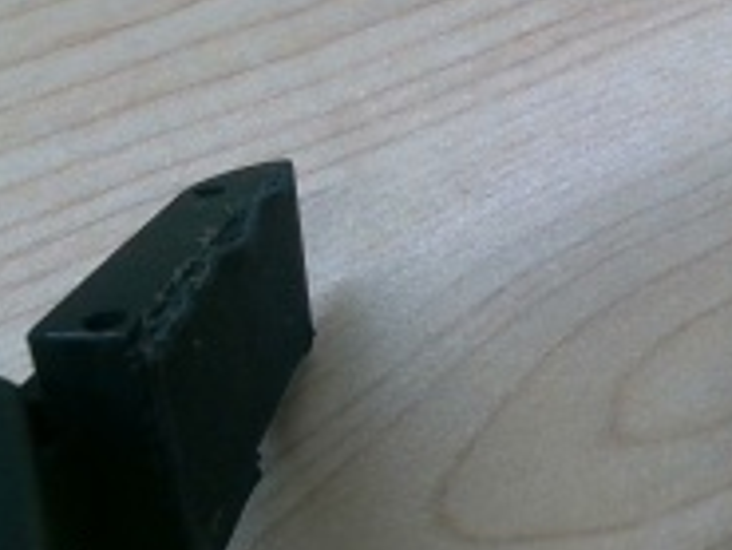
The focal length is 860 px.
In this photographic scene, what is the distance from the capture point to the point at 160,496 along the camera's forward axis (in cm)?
7.2

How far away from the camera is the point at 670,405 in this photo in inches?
3.78

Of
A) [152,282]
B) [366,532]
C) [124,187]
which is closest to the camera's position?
[152,282]

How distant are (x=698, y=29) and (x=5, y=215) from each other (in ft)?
0.316

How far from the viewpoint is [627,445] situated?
0.313ft

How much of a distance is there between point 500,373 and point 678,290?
0.080 ft

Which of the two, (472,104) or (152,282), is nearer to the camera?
(152,282)

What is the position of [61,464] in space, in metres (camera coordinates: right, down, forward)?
(-0.022, 0.014, 0.071)

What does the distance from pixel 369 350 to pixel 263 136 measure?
0.034 metres

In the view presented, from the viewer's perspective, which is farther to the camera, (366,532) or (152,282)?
(366,532)

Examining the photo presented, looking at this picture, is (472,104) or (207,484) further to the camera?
(472,104)

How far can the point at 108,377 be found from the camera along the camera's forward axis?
0.069 metres

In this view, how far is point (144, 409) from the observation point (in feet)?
0.228

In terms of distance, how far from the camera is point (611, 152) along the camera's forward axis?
110 millimetres

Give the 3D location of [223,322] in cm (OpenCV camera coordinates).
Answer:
(-1.2, 0.4, 7.9)

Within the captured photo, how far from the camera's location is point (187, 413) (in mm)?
73

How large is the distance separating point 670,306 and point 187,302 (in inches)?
2.27

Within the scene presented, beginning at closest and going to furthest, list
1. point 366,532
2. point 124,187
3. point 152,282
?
point 152,282 → point 366,532 → point 124,187

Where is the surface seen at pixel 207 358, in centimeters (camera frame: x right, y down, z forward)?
(-1.3, 0.7, 7.6)

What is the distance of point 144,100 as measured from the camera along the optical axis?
126mm

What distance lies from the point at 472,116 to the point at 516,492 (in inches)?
1.98

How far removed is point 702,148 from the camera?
10.8cm
